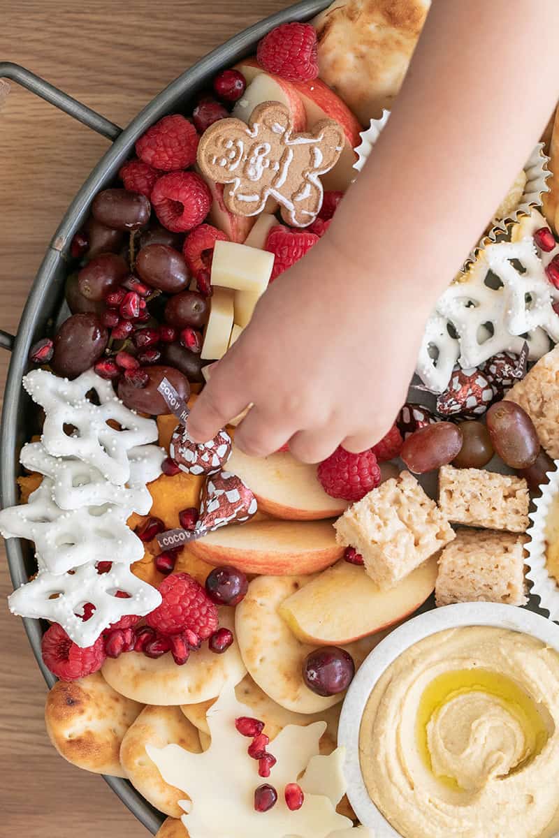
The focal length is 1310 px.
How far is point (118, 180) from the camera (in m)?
0.493
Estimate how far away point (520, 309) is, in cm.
48.4
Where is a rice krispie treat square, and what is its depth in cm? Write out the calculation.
Location: (394, 529)
Endpoints: (356, 549), (437, 506)
Size in the image = √((437 - 356)² + (549 - 506)²) = 92 px
Real size ≈ 3.4 cm
Distance = focal length × real size / size in the image = 1310 × 3.4 / 92 = 48.4 cm
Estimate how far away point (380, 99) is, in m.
0.497
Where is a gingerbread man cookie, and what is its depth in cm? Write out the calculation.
Location: (270, 163)
Endpoints: (198, 152), (332, 167)
Size in the image = √((332 - 198)² + (167 - 152)²) = 135 px
Real size ≈ 4.9 cm
Distance = focal length × real size / size in the image = 1310 × 4.9 / 135 = 47.5 cm
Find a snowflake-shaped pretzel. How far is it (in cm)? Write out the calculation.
Location: (81, 594)
Endpoints: (9, 603), (160, 596)
Size in the image = √((160 - 9)² + (603 - 596)²) = 151 px
Real size ≈ 5.4 cm
Distance = focal length × real size / size in the image = 1310 × 5.4 / 151 = 46.8 cm
